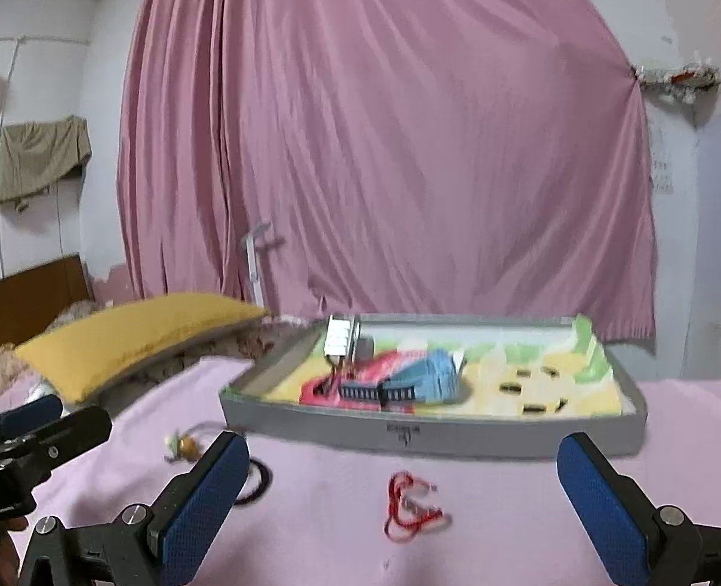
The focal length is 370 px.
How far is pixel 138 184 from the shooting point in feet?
5.497

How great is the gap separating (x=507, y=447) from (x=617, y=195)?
1135 mm

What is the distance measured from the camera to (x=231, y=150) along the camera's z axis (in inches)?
56.35

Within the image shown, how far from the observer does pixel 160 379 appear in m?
0.676

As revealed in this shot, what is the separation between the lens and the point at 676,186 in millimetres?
890

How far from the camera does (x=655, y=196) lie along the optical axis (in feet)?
3.066

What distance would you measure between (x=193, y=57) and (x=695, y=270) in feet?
7.396

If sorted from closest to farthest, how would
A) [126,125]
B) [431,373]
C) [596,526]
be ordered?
[596,526] → [431,373] → [126,125]

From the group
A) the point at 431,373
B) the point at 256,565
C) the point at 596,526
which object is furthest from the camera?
the point at 431,373

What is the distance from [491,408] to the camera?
11.35 inches

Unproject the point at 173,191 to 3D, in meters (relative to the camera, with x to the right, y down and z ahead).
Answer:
(-0.943, -0.526, 1.635)

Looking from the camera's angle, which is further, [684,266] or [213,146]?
[213,146]

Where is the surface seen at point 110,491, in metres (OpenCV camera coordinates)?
(-0.211, 0.151, 0.216)

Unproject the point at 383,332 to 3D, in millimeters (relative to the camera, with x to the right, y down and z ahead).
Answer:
(31, 53, 492)

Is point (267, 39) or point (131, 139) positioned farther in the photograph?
point (131, 139)

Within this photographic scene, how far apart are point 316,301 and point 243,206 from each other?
20.82 inches

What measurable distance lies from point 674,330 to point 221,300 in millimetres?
1541

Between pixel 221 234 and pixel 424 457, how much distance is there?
1501mm

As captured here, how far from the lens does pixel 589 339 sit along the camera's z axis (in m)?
0.350

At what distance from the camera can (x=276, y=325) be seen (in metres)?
1.071

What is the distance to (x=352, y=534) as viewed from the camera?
18.3cm

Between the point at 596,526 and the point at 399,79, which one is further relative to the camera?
the point at 399,79

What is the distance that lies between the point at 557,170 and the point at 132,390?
1313 millimetres
